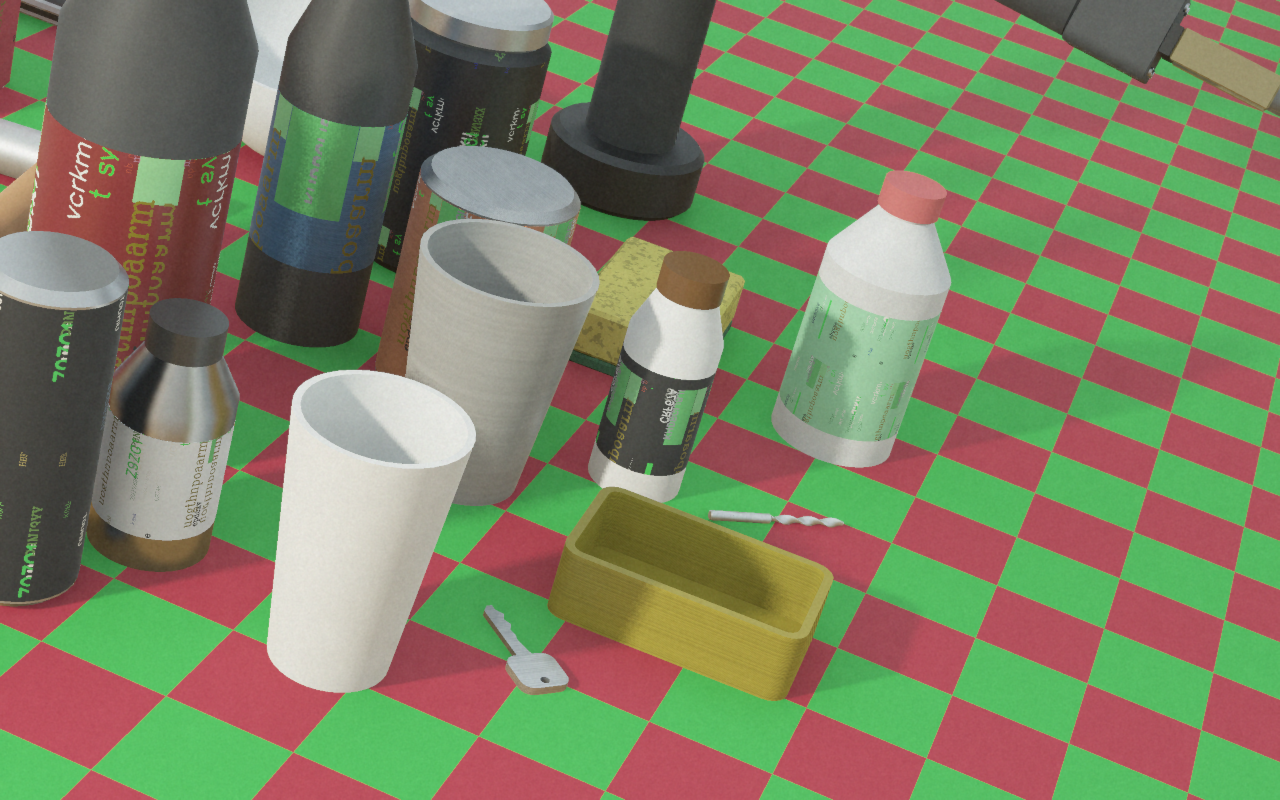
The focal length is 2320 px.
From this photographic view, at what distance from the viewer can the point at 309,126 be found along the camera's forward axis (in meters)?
1.042

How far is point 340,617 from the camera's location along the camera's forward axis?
0.847 m

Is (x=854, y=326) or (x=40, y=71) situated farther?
(x=40, y=71)

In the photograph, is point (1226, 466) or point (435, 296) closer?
point (435, 296)

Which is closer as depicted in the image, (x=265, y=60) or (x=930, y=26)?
(x=265, y=60)

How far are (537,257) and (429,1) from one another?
180 millimetres

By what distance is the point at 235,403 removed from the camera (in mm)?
892

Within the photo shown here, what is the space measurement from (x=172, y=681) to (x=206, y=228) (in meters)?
0.180

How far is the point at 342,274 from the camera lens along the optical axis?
1.081 meters

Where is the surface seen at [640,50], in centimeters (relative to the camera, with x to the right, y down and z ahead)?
(0.0, -19.5, 129.2)

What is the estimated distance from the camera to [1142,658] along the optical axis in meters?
1.043

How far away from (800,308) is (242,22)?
473 millimetres

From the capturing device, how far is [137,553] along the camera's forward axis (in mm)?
900

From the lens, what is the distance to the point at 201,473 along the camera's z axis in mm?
891

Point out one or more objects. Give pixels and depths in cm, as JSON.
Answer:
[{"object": "cup", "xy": [359, 521], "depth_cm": 82.3}, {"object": "bottle", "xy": [662, 380], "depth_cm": 101.8}]

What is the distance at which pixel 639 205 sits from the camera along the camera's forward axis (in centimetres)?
131.5

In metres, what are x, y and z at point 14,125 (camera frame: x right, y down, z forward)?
(-0.312, -0.137, 1.159)

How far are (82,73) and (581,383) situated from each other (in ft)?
1.123
